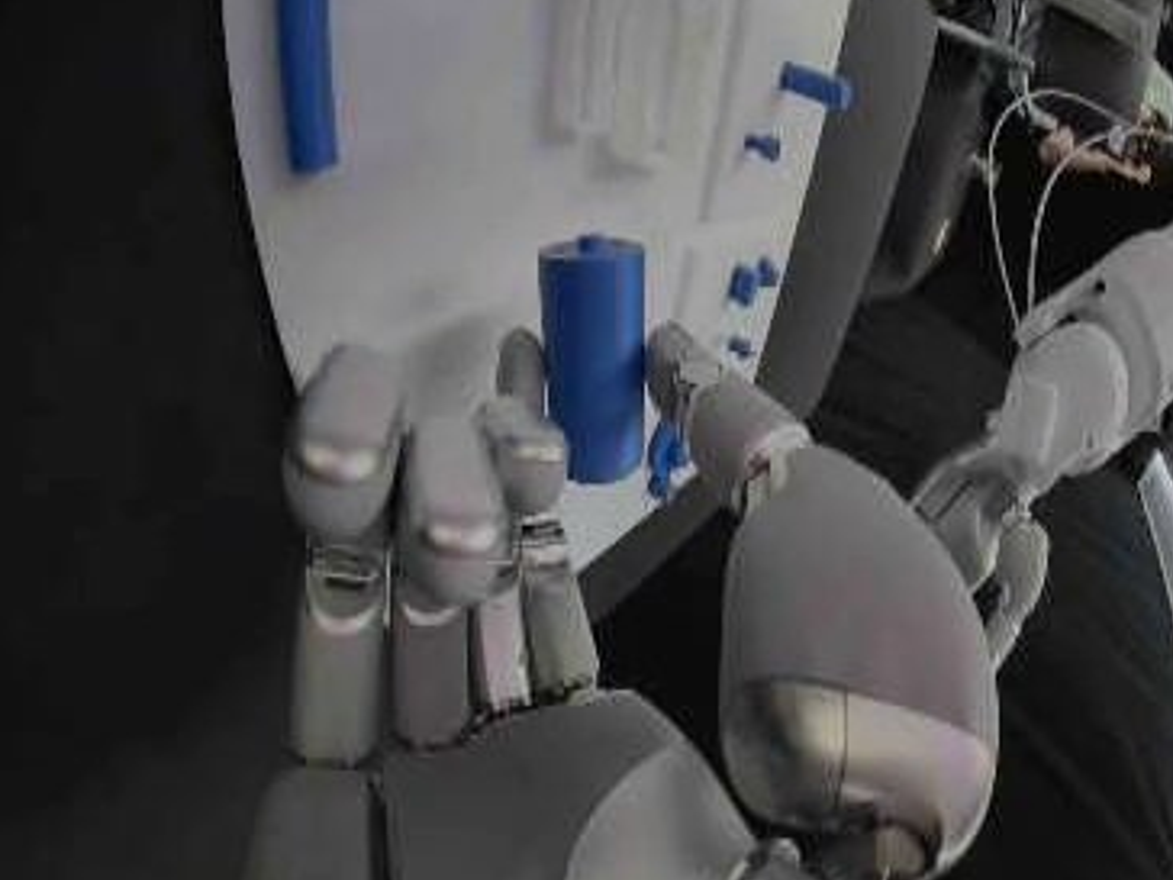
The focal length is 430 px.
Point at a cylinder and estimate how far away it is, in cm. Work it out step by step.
Location: (591, 349)
Edges: (546, 361), (642, 361)
Size in the image = 642 - 546 = 96 px
True size ~ 3.0 cm
Depth = focal length * true size / size in the image = 430 * 3.0 / 96 = 13.4 cm
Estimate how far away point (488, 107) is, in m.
0.13
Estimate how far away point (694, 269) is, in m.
0.26
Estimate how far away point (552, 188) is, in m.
0.16
